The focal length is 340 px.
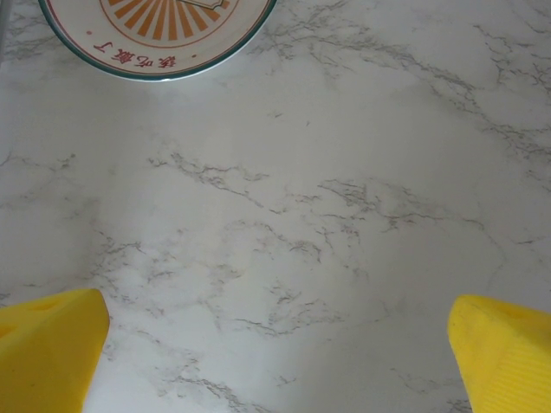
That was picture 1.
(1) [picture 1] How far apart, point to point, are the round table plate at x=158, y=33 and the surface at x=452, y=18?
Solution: 24.4 cm
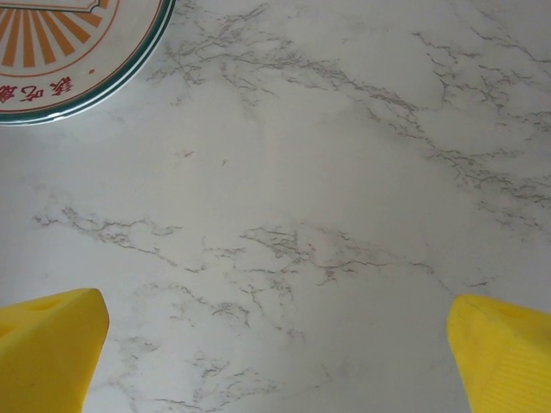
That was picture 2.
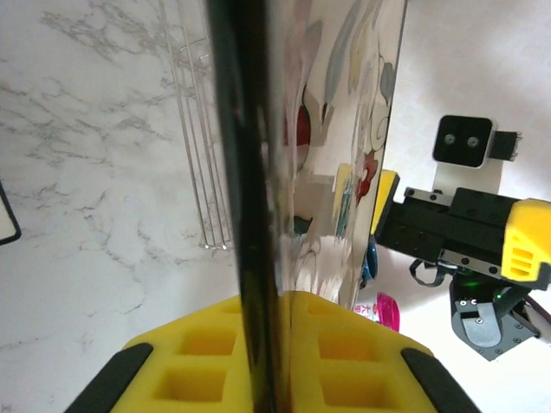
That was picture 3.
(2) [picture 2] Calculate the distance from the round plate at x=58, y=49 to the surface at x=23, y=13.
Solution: 3.4 cm
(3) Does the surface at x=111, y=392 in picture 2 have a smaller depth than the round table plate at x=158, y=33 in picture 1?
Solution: Yes
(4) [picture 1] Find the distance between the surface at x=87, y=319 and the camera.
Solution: 8.7 cm
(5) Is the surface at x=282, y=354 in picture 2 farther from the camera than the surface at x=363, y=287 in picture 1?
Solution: No
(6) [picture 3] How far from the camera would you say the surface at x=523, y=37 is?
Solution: 60.7 cm
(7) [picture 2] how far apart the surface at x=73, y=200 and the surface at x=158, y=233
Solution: 6.2 cm
